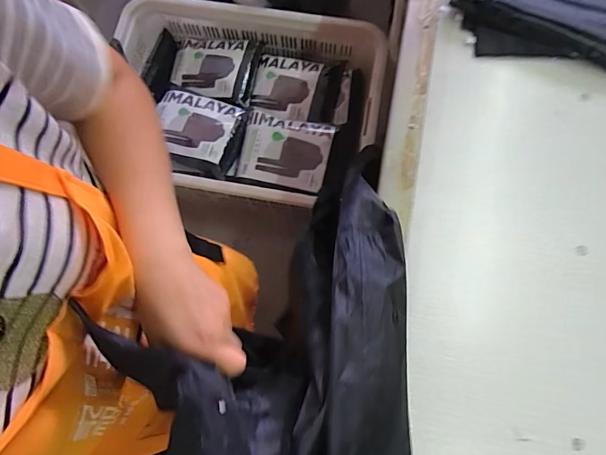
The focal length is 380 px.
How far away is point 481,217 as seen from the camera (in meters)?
0.543

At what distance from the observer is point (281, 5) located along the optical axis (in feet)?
3.710

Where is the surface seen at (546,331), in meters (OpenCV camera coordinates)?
(0.319, 0.136, 0.502)

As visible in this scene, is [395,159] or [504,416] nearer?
[504,416]

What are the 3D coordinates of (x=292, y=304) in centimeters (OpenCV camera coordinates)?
(-1.7, 12.8, 63.6)

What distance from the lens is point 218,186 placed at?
1010 mm

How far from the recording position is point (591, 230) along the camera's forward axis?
1.756ft

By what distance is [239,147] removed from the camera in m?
1.113

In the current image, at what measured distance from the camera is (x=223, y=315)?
13.55 inches

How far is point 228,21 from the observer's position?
1.166 metres

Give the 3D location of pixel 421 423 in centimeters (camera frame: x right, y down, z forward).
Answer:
(14.7, 24.4, 47.5)

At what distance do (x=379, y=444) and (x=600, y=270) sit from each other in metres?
0.393

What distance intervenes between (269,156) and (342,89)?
33.8 centimetres

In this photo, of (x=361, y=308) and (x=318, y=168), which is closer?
(x=361, y=308)

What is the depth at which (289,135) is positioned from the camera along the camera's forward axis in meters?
1.085

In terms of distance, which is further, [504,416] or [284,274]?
[284,274]

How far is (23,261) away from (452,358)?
0.475m

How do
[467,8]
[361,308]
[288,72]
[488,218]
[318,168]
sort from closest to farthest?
[361,308], [488,218], [467,8], [318,168], [288,72]

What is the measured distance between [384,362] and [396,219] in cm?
19.1

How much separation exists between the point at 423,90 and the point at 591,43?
0.863 feet

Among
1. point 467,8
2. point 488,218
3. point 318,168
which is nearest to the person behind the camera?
point 488,218

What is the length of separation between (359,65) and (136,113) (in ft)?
3.317

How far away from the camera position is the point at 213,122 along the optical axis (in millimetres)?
1123
